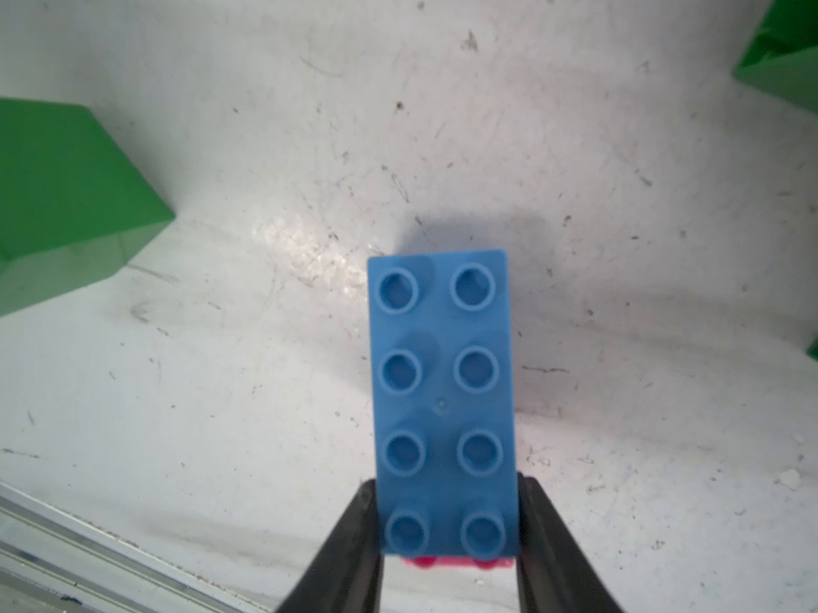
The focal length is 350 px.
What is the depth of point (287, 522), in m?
0.14
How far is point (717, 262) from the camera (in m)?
0.09
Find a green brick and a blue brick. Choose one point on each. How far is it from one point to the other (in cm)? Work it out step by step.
Green brick: at (60, 209), depth ~ 7.3 cm
Blue brick: at (442, 382), depth ~ 7.6 cm
Gap in the image plane ~ 8.6 cm
Depth gap = 7.6 - 7.3 = 0.3 cm
Distance = sqrt(gap in the image plane**2 + depth gap**2) = sqrt(8.6**2 + 0.3**2) = 8.6 cm
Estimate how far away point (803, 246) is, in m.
0.09
